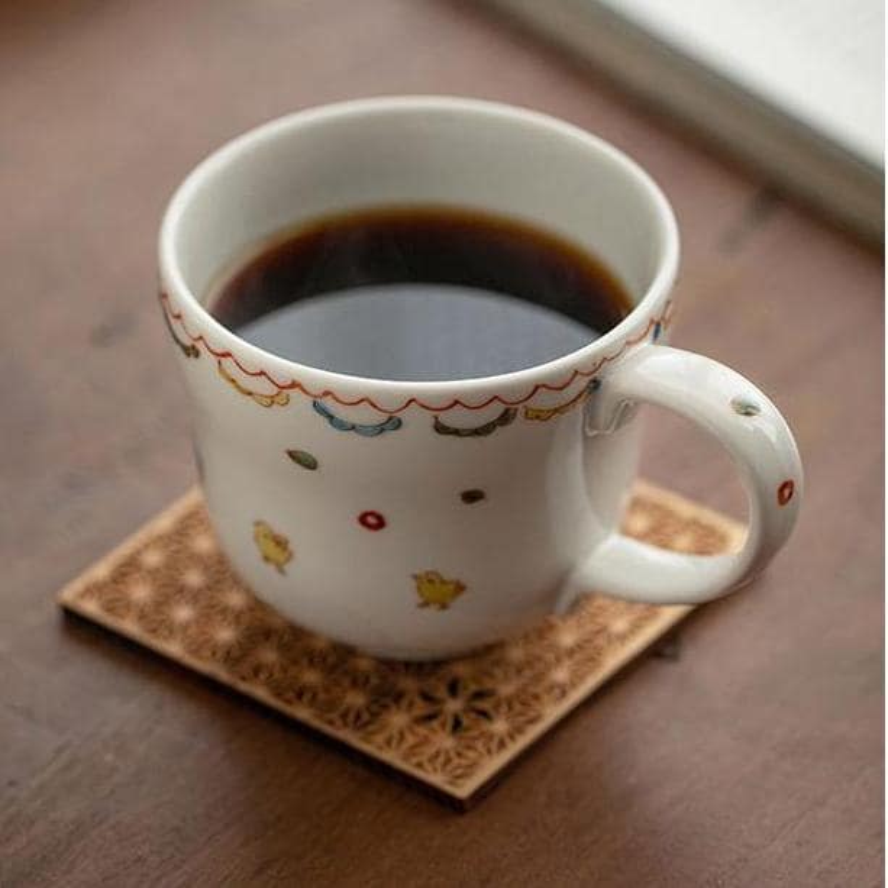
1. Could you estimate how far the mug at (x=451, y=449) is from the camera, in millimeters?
About 411 millimeters
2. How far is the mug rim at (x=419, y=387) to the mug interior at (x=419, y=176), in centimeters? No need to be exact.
About 7 centimeters
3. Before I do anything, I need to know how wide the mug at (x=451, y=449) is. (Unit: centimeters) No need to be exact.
About 11 centimeters
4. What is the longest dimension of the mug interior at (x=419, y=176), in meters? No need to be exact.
About 0.08 meters
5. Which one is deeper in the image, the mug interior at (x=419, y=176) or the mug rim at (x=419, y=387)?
The mug interior
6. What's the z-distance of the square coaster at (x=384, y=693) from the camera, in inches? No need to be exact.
About 18 inches
